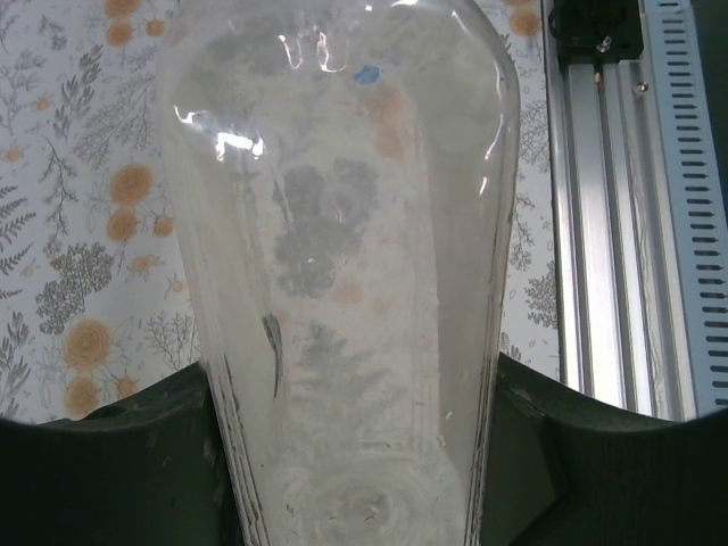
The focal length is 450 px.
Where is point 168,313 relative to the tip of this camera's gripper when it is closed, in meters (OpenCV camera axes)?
(-0.160, 0.014, 0.219)

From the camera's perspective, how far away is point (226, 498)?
0.093 metres

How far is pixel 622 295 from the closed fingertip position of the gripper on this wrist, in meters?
0.278

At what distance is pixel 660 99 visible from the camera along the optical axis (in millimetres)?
381

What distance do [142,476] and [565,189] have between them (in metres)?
0.379

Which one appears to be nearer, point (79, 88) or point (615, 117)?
point (615, 117)

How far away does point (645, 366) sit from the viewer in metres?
0.326

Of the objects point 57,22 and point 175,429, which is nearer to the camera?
point 175,429

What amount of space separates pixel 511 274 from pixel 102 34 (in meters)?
0.470

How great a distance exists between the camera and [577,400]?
0.080m

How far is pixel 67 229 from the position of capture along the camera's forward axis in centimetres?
39.8

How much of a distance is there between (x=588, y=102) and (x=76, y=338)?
48.3 centimetres

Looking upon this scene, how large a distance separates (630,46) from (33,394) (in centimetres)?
58.8

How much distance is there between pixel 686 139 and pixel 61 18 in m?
0.618

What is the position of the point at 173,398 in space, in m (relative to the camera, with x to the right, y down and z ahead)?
(-0.035, 0.024, 0.084)

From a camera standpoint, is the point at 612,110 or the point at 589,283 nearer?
the point at 589,283

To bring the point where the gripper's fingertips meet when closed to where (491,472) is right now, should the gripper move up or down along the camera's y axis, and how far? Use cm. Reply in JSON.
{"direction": "down", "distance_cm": 2.2}

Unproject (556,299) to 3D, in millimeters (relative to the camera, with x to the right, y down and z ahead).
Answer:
(153, 20, 344)

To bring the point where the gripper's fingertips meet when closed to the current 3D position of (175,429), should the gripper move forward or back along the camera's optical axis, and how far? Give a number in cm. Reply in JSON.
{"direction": "back", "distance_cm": 7.9}

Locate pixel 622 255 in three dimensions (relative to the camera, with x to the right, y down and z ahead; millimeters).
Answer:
(208, -15, 349)

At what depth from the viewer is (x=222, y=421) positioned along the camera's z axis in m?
0.092

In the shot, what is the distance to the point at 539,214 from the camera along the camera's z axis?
1.192 feet

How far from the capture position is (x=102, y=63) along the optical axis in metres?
0.446

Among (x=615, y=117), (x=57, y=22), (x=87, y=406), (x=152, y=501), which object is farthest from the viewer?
(x=57, y=22)

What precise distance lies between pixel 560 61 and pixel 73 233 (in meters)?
0.466

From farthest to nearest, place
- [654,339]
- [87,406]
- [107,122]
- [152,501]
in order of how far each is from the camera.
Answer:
[107,122] → [87,406] → [654,339] → [152,501]

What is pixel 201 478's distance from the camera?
8.0 cm
